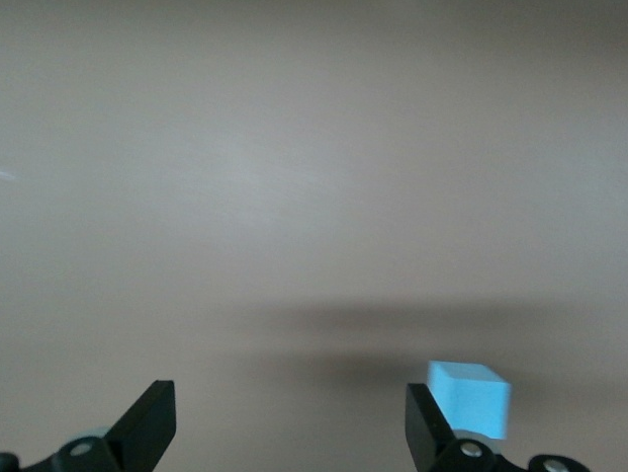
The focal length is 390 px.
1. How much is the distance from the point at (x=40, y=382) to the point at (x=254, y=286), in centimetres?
Just about 27.0 cm.
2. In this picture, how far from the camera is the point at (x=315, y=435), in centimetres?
Depth: 44.8 cm.
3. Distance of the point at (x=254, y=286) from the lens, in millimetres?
Depth: 441 mm.
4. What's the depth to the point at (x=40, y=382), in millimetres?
Looks like 445 mm.
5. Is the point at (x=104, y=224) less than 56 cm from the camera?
yes
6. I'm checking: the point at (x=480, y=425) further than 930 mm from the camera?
no
